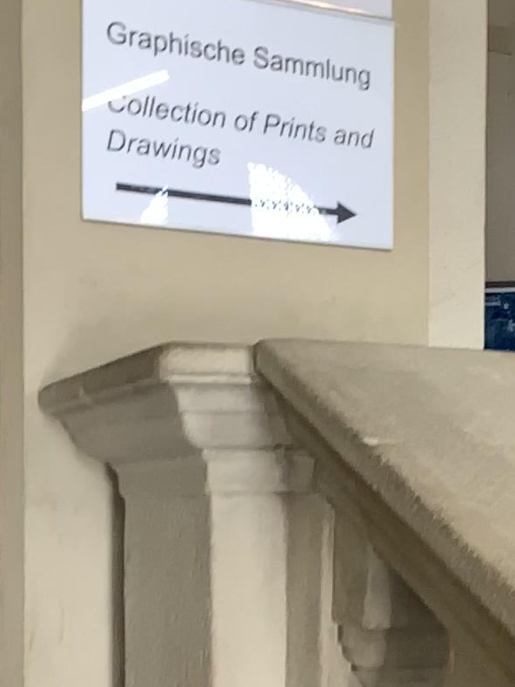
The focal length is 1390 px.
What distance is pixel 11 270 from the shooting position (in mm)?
1822

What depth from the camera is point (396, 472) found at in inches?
39.4

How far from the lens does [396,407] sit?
44.1 inches

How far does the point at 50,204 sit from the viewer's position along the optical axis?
1728mm

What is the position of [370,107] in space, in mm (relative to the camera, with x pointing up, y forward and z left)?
(312, 1900, -151)

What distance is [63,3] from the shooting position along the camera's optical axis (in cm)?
174

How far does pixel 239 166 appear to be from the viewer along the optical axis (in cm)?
182

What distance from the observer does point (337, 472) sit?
1.09 meters

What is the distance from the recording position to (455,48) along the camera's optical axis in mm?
2105

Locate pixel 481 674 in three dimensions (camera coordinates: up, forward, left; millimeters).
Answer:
(-242, 998, -164)

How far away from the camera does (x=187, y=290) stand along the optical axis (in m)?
1.75
